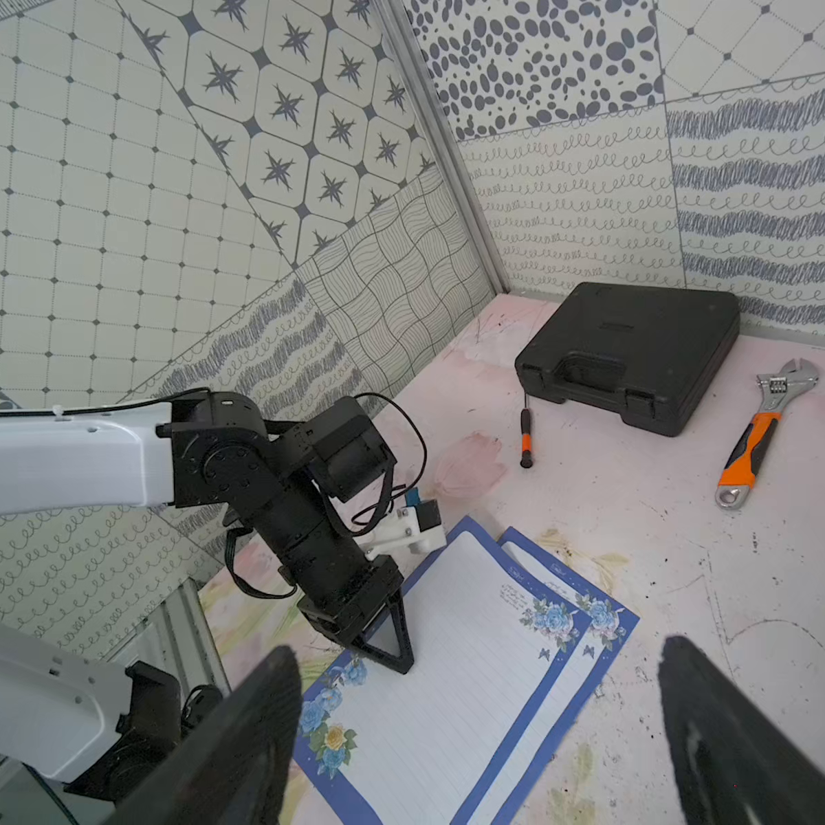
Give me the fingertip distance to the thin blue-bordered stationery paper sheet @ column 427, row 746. 39.6 cm
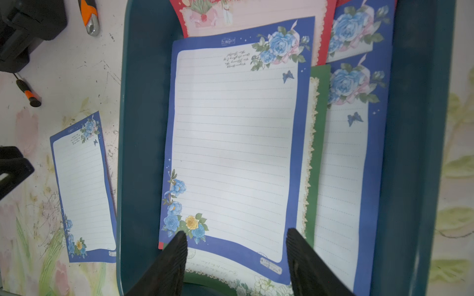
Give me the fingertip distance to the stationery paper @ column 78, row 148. 38.1 cm
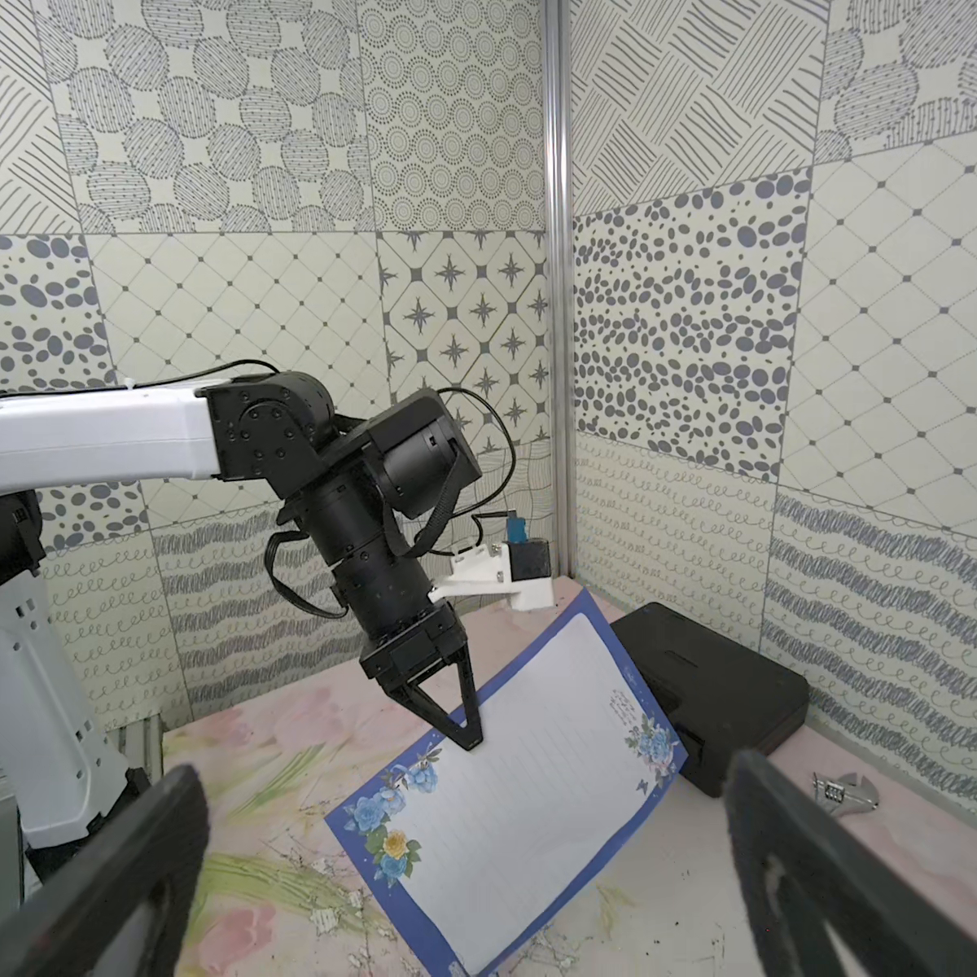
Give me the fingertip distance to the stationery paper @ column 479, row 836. 34.3 cm
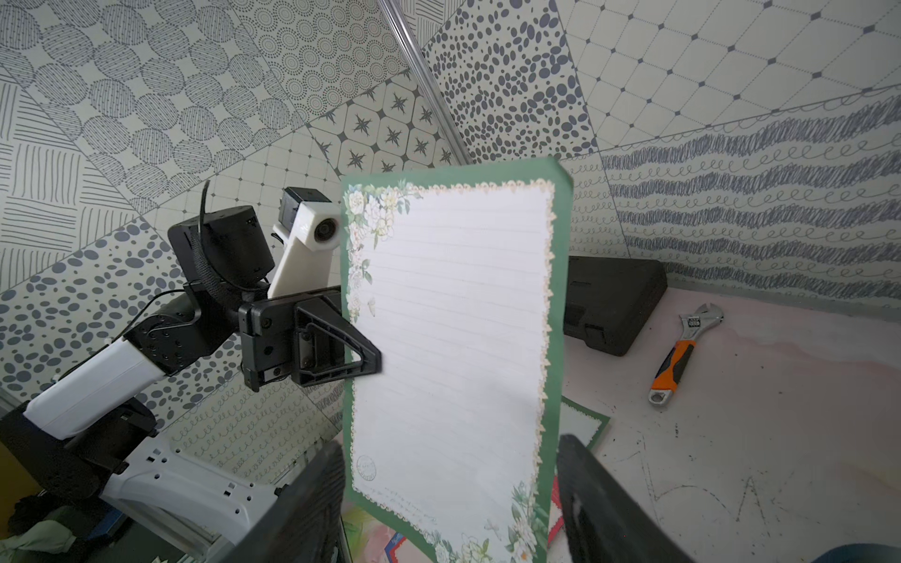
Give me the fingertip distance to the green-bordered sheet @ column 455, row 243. 11.0 cm
